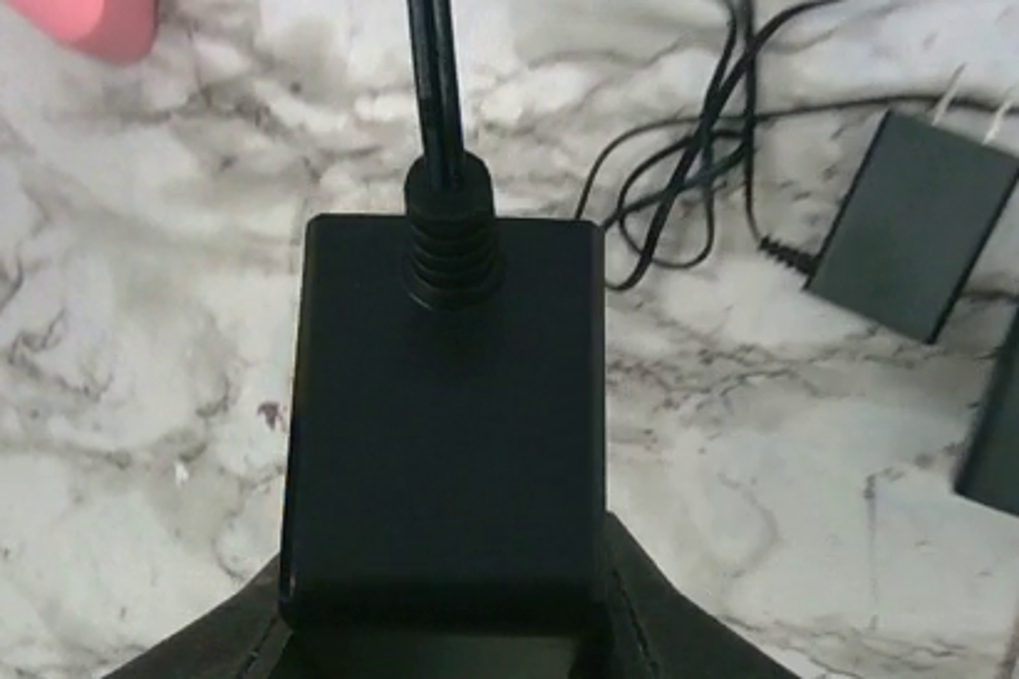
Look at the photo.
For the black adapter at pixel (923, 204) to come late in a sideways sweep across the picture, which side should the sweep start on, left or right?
left

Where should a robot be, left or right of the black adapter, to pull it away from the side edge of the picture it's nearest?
left

